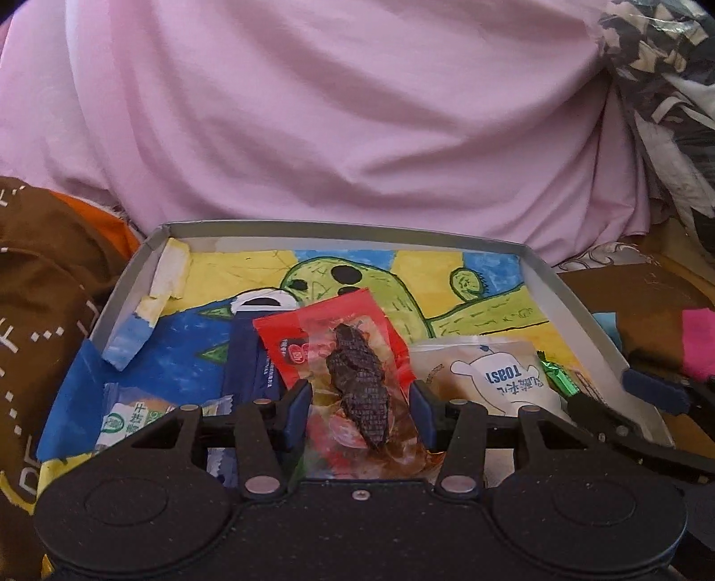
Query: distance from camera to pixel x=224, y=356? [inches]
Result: Approximately 7.6 in.
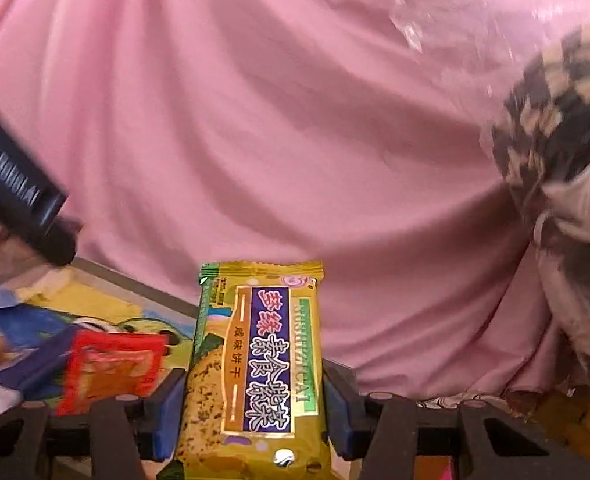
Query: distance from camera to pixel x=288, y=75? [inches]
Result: Approximately 19.5 in.
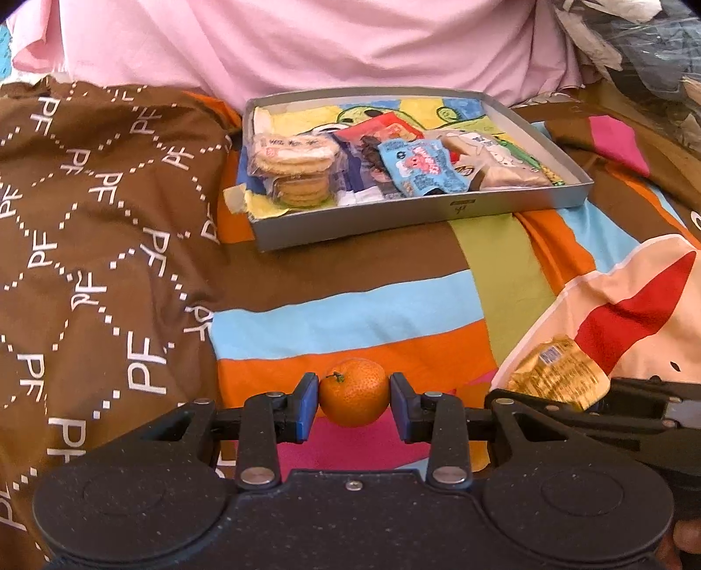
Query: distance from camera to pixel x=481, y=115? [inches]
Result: Approximately 16.0 in.
